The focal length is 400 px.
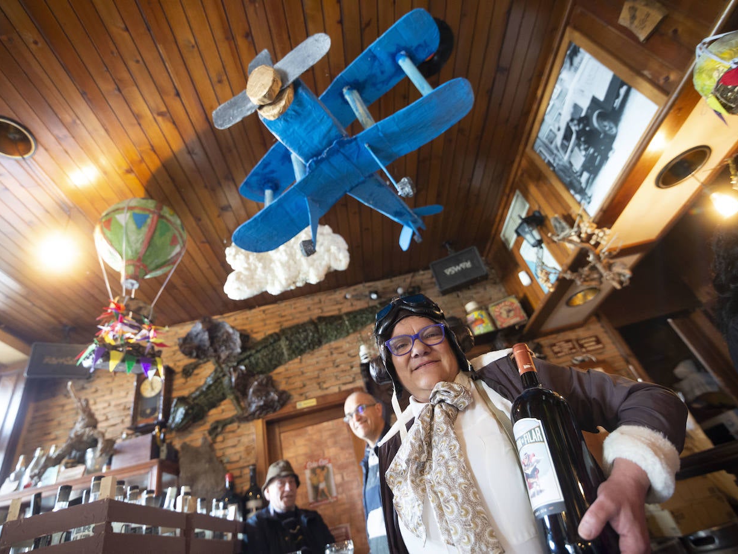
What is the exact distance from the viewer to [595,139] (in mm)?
3150

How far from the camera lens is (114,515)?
1382 millimetres

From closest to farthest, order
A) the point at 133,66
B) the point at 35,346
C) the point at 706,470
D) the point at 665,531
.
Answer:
the point at 706,470 < the point at 133,66 < the point at 665,531 < the point at 35,346

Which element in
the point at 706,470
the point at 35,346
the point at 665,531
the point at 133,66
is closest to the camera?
the point at 706,470

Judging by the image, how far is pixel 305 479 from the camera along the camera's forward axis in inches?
163

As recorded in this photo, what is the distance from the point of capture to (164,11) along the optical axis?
2585 mm

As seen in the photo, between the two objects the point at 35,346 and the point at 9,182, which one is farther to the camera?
the point at 35,346

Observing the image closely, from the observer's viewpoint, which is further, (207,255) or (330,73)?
(207,255)

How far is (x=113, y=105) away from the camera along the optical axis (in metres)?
2.92

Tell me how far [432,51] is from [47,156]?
3021 mm

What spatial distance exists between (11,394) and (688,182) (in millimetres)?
7076

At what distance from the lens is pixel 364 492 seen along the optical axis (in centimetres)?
206

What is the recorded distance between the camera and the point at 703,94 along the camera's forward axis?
205cm

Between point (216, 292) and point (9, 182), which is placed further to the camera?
point (216, 292)

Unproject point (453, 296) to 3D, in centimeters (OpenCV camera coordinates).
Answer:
(111, 25, 529)

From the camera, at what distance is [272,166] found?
282 centimetres

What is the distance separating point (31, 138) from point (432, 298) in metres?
4.37

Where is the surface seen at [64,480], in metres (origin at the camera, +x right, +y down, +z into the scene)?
(-2.72, 1.81, 3.46)

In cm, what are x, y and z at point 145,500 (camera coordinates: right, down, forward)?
(-117, 116, 204)

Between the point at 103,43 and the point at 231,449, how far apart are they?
383 cm

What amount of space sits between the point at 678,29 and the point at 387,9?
1.80 meters

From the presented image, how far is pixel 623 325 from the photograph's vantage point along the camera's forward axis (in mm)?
5244

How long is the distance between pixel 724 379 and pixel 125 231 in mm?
6074
